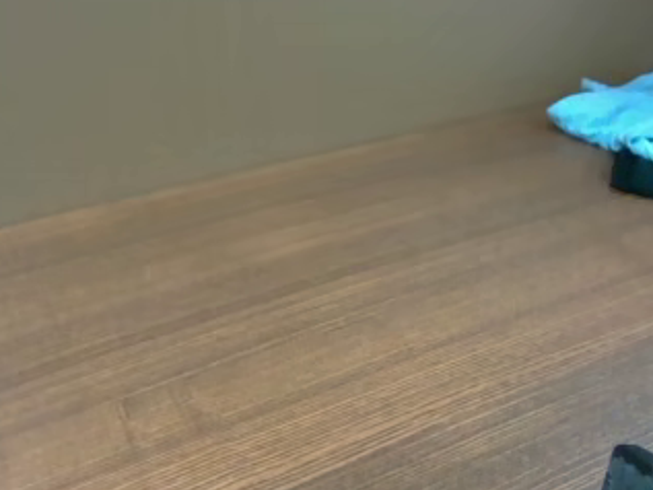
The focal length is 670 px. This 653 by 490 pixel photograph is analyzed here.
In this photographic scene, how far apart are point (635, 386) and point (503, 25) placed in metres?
0.485

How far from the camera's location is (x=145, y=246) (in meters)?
0.529

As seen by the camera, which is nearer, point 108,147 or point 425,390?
point 425,390

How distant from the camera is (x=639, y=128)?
65.9cm

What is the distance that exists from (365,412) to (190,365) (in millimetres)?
110

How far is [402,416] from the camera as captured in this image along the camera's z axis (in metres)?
0.358

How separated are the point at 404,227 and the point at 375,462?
25.1 centimetres

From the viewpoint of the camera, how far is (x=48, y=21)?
51.8cm

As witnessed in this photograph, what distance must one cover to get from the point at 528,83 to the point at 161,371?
58.7 centimetres

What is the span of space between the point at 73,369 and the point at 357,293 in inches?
7.52

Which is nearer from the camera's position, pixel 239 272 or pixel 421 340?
pixel 421 340

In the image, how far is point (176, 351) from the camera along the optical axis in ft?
1.344

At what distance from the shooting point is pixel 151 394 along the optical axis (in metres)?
0.375

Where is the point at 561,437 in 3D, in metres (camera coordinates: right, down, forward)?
(0.117, 0.097, 0.343)

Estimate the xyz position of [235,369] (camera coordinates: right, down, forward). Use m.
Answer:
(-0.054, 0.074, 0.395)

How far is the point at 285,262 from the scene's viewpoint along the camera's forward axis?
50.1 centimetres

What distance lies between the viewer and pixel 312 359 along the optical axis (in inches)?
15.80

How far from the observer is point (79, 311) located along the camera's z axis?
17.74 inches

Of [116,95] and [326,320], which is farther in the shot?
[116,95]

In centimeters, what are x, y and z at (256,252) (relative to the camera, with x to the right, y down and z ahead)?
(-5.5, 0.6, 51.8)

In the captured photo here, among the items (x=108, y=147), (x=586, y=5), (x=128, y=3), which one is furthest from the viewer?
(x=586, y=5)

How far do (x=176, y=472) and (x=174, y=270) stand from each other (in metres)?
0.198

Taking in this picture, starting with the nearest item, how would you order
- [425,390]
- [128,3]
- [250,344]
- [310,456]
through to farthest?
[310,456] < [425,390] < [250,344] < [128,3]
